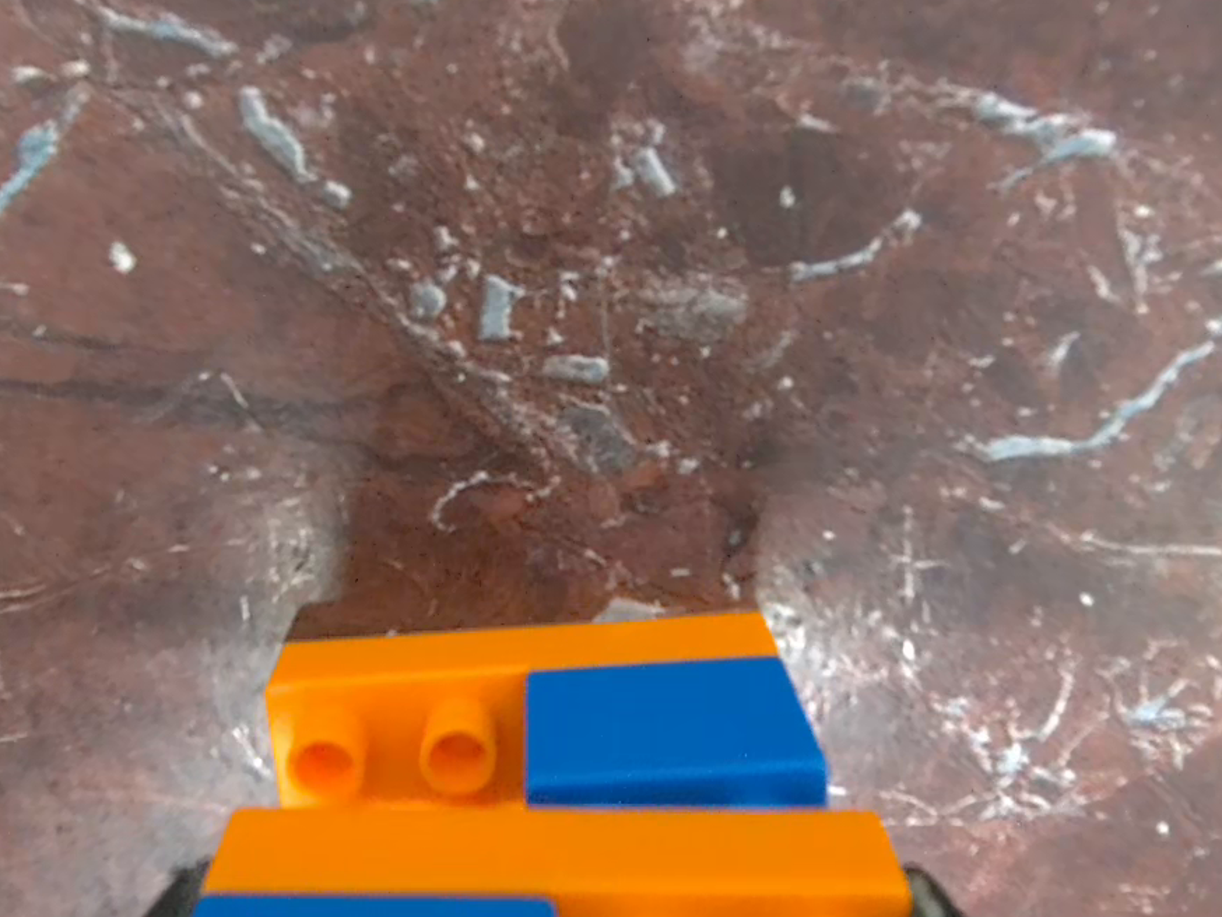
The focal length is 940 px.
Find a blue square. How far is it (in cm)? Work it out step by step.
Location: (646, 735)
Edge pixels: (526, 732), (811, 732)
Size in the image = 811 - 526 = 285 px
Real size ≈ 3.2 cm
Distance = focal length · real size / size in the image = 940 · 3.2 / 285 = 10.6 cm
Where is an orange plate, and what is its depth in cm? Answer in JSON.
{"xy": [394, 713], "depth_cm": 11.4}
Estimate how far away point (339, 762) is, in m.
0.115
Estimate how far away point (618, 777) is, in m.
0.101
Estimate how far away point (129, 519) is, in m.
0.120
